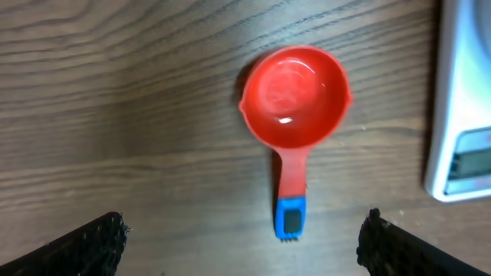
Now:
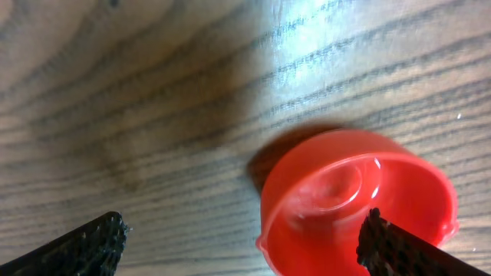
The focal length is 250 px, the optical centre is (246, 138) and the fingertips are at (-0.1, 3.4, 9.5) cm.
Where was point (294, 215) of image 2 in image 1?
[264, 107]
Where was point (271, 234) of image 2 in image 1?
[247, 102]
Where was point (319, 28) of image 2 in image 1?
out of view
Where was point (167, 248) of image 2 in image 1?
[184, 139]
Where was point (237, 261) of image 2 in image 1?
[230, 151]
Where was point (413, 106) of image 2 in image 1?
[336, 40]
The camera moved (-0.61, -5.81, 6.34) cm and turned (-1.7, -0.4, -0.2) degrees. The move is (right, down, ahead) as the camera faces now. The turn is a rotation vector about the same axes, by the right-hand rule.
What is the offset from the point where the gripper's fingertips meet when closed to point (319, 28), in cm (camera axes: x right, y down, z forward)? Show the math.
Same point in image 1: out of view, so can't triangulate
Depth by eye ≈ 9.0 cm
Right of the camera = (x - centre x) · depth / focal length = (319 - 246) · 9.0 / 250 = 2.6 cm
Down from the camera = (y - centre y) · depth / focal length = (28 - 138) · 9.0 / 250 = -4.0 cm
From the fingertips = (right, down, depth) - fingertips = (2.6, -4.0, 9.0) - (-0.1, 3.4, 9.5) = (2.7, -7.4, -0.5) cm
Would the fingertips close on that exact spot? no
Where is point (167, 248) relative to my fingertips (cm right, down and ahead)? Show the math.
Same point in image 1: (184, 139)
Lens distortion: small
Corrected for the turn = (184, 139) rotated by (1.7, 0.4, 0.2) degrees = (186, 131)
Disparity in y = 131 - 248 = -117 px
Pixels from centre = 131 - 138 = -7 px
Depth = (focal length · move down - pixels from centre · move ahead) / disparity = (250 · (-5.81) - (-7) · 6.34) / (-117) = (-1452.5 - (-44.38)) / (-117) = -1408.12 / (-117) = 12.0 cm
Right of the camera = (x - centre x) · depth / focal length = (167 - 246) · 12.0 / 250 = -3.8 cm
Down from the camera = (y - centre y) · depth / focal length = (248 - 138) · 12.0 / 250 = 5.3 cm
From the fingertips = (right, down, depth) - fingertips = (-3.8, 5.3, 12.0) - (-0.1, 3.4, 9.5) = (-3.7, 1.9, 2.5) cm
Would the fingertips close on that exact spot? no
